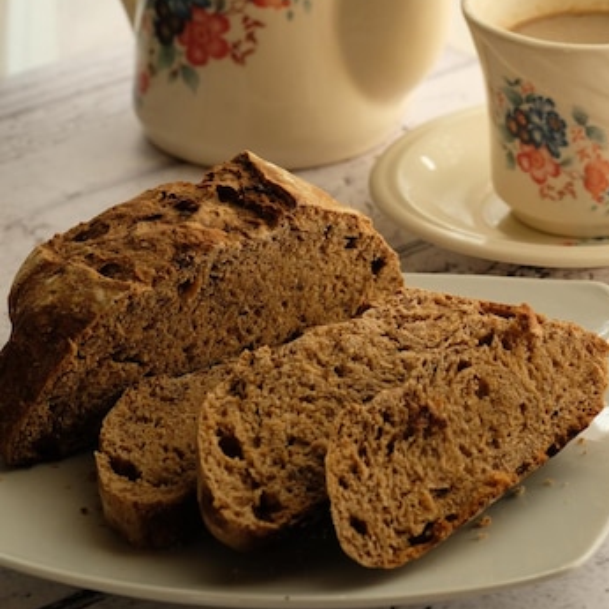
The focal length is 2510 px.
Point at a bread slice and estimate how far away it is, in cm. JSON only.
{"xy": [338, 381], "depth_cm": 77.2}
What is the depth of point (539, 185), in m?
0.888
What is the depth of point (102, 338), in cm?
78.0
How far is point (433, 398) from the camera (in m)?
0.741
